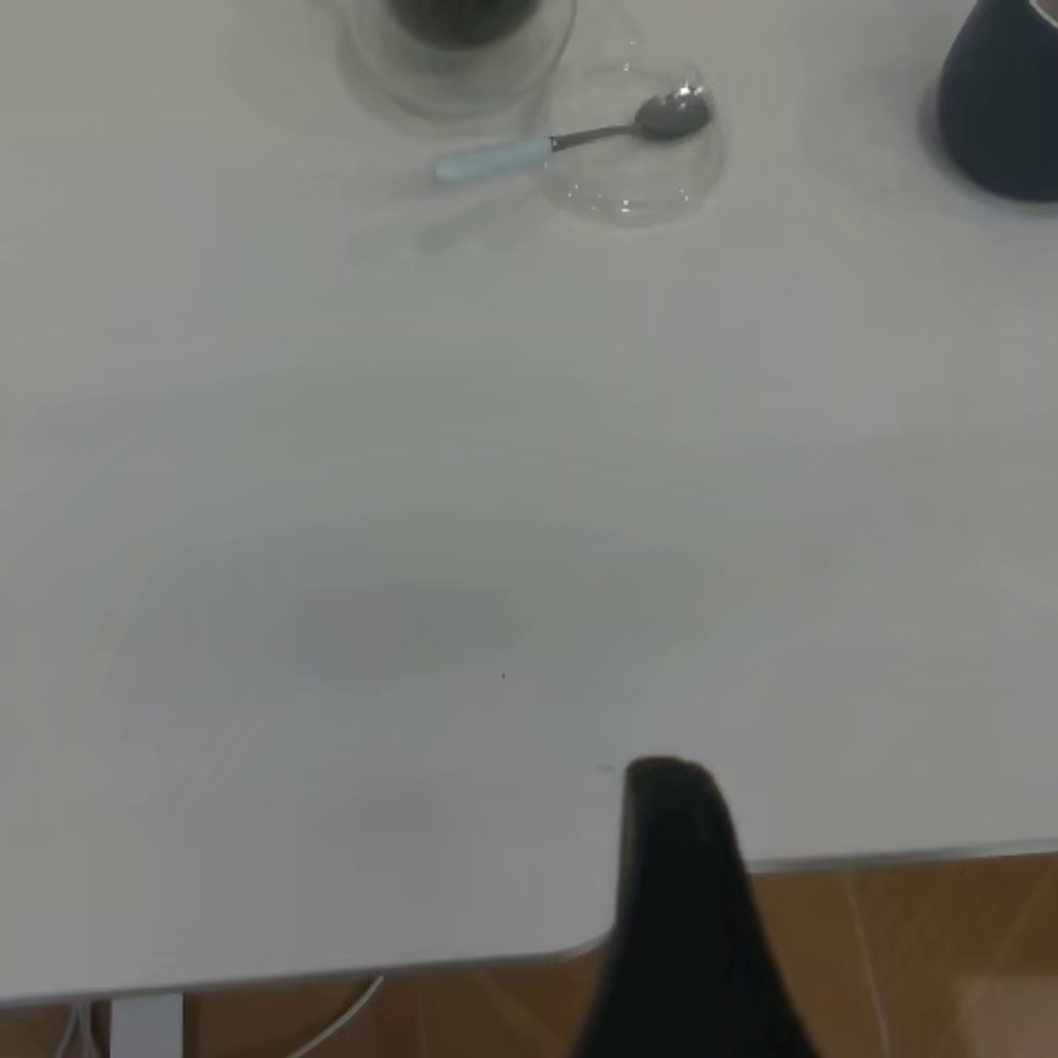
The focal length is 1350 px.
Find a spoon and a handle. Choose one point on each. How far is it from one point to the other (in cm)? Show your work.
Spoon: at (673, 115), depth: about 60.0 cm
Handle: at (477, 164), depth: about 58.3 cm
Offset in the image plane: about 9.1 cm
Depth offset = 60.0 - 58.3 = 1.7 cm
Total distance = sqrt(offset in the image plane^2 + depth offset^2) = sqrt(9.1^2 + 1.7^2) = 9.3 cm
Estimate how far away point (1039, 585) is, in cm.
50.3
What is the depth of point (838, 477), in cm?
52.2
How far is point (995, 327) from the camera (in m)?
0.555
